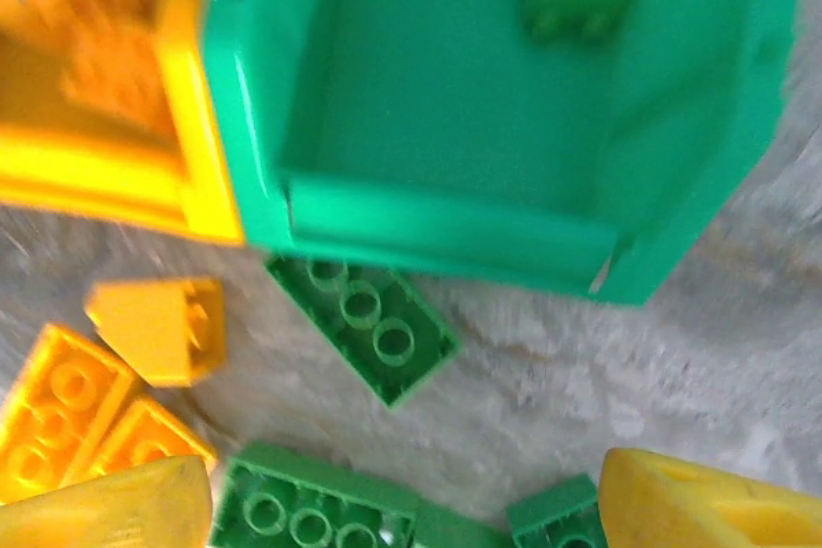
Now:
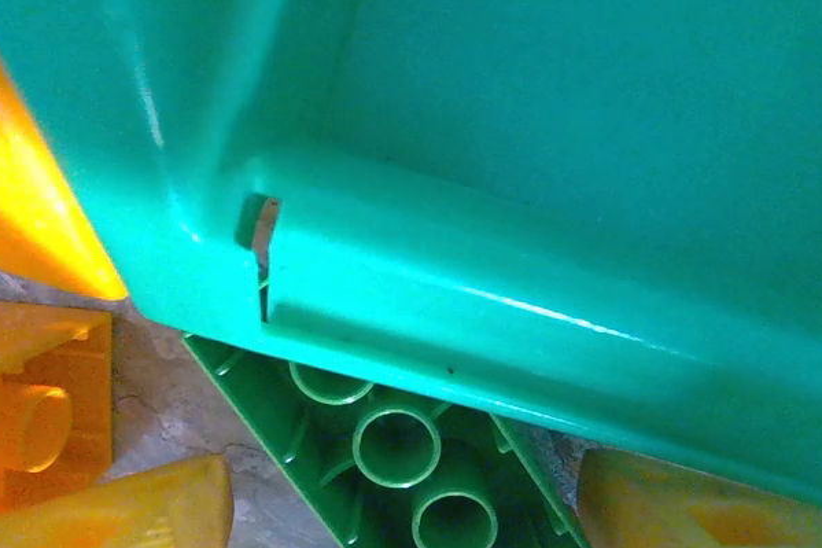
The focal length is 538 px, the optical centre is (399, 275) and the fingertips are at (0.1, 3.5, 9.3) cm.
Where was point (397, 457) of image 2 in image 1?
[362, 313]
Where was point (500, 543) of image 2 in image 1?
[418, 350]
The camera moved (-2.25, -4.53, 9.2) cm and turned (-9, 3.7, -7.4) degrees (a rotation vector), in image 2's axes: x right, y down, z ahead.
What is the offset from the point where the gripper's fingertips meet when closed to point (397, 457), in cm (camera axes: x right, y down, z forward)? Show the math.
In image 1: (362, 313)
Lens distortion: small
Without the rotation = (362, 313) rotated by (9, -3.7, 7.4) degrees = (328, 221)
Disparity in y = 221 − 457 = -236 px
Pixels from centre = 221 − 275 = -54 px
Depth = (focal length × move down − pixels from centre × move ahead) / disparity = (538 × (-4.53) − (-54) × 9.2) / (-236) = (-2437.14 − (-496.8)) / (-236) = -1940.34 / (-236) = 8.2 cm
Right of the camera = (x − centre x) × depth / focal length = (397 − 399) × 8.2 / 538 = 0.0 cm
Down from the camera = (y − centre y) × depth / focal length = (457 − 275) × 8.2 / 538 = 2.8 cm
Offset = (right, down, depth) − fingertips = (0.0, 2.8, 8.2) − (0.1, 3.5, 9.3) = (-0.1, -0.7, -1.1) cm
Between the fingers? maybe
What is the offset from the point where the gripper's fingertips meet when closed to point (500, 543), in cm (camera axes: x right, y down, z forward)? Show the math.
In image 1: (418, 350)
Lens distortion: small
Without the rotation = (418, 350) rotated by (9, -3.7, 7.4) degrees = (379, 265)
Disparity in y = 265 − 543 = -278 px
Pixels from centre = 265 − 275 = -10 px
Depth = (focal length × move down − pixels from centre × move ahead) / disparity = (538 × (-4.53) − (-10) × 9.2) / (-278) = (-2437.14 − (-92)) / (-278) = -2345.14 / (-278) = 8.4 cm
Right of the camera = (x − centre x) × depth / focal length = (500 − 399) × 8.4 / 538 = 1.6 cm
Down from the camera = (y − centre y) × depth / focal length = (543 − 275) × 8.4 / 538 = 4.2 cm
Offset = (right, down, depth) − fingertips = (1.6, 4.2, 8.4) − (0.1, 3.5, 9.3) = (1.5, 0.7, -0.9) cm
Between the fingers? yes
